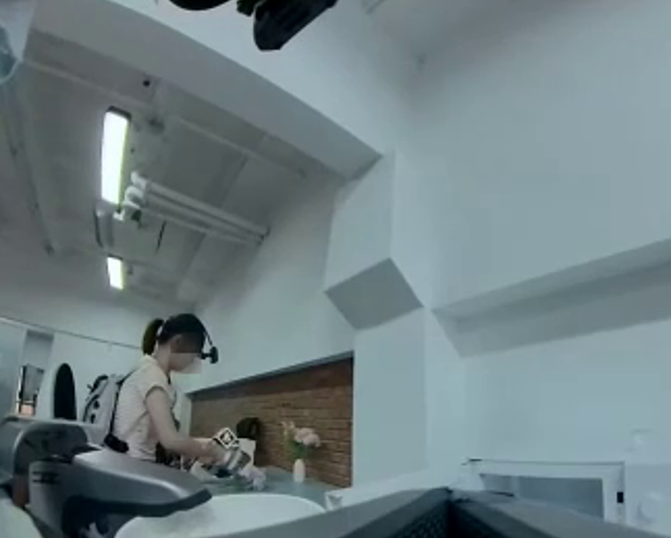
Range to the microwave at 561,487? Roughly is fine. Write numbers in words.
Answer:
Thirty-seven centimetres.
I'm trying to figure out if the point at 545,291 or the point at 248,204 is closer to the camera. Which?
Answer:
The point at 545,291.
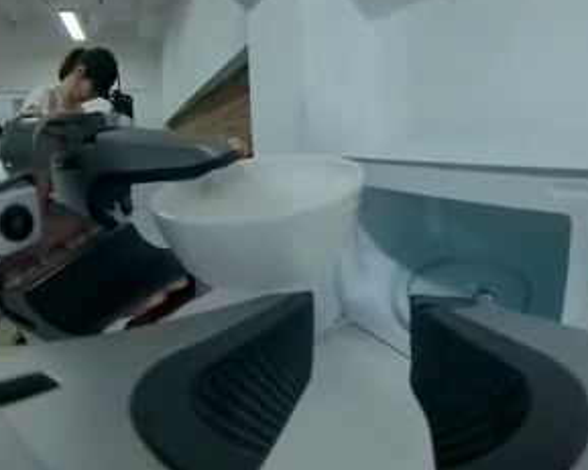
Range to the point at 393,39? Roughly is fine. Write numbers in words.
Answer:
Fifty-five centimetres.
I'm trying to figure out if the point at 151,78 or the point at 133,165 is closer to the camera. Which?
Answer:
The point at 133,165.
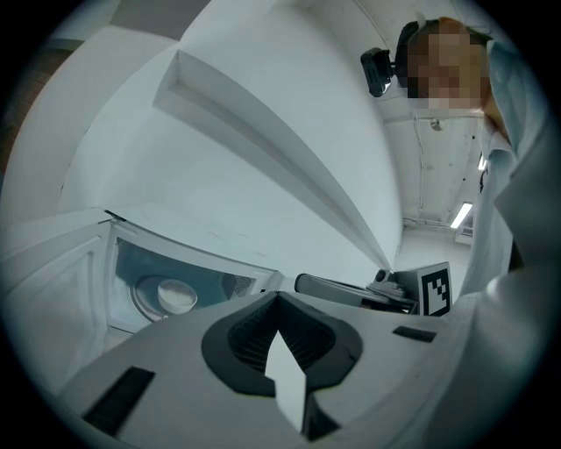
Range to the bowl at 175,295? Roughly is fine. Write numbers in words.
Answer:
Twenty-four centimetres.
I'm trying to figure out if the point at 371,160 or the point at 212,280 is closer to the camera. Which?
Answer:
The point at 212,280.
